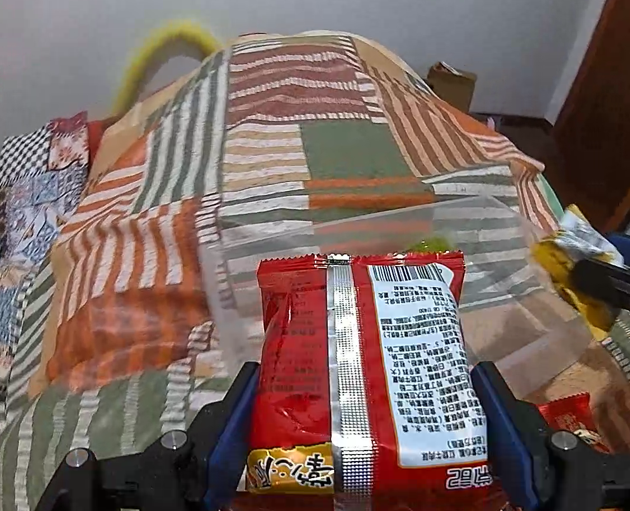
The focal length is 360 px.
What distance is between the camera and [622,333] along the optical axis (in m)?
0.229

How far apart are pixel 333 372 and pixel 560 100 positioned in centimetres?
243.5

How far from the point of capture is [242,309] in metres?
0.272

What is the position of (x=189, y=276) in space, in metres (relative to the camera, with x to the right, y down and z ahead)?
(-0.101, 0.015, 0.275)

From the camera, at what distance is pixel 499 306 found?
282 millimetres

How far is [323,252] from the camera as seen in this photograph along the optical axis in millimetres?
284

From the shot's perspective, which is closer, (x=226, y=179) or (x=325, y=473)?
(x=325, y=473)

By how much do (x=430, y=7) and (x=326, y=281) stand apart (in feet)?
5.321

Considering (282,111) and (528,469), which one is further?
(282,111)

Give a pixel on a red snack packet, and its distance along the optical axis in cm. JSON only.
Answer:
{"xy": [358, 366], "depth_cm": 9.7}

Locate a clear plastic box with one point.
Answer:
(487, 225)

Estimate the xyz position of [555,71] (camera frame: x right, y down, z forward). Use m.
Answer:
(1.393, -1.158, 1.617)

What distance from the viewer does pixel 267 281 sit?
14.4 cm

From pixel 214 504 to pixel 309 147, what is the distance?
13.96 inches

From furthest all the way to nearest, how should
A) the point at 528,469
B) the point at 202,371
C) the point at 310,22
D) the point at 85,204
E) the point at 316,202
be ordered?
the point at 310,22, the point at 85,204, the point at 316,202, the point at 202,371, the point at 528,469

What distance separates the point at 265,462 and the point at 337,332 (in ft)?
0.148

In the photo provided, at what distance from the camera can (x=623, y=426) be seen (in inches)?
6.77

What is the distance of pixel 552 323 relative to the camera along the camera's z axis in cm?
25.5

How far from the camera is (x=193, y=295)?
0.271 metres
